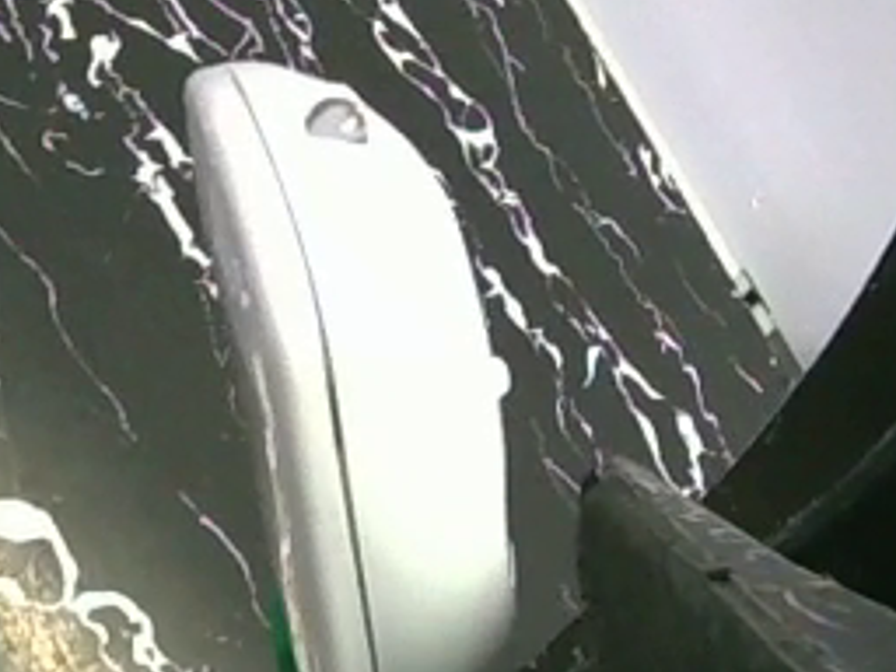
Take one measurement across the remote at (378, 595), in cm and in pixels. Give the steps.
Physical span ≈ 1.9 cm
Opposite edges: (284, 612), (512, 572)
Apparent span = √((512 - 284)² + (612 - 572)²) = 231 px
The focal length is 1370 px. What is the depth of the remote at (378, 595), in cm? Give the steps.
Depth = focal length × physical span / apparent span = 1370 × 1.9 / 231 = 11.3 cm
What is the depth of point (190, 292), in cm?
46.2
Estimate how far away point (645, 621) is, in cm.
11.9
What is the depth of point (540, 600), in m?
0.518
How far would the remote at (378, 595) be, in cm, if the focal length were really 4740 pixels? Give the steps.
Depth = focal length × physical span / apparent span = 4740 × 1.9 / 231 = 39.0 cm
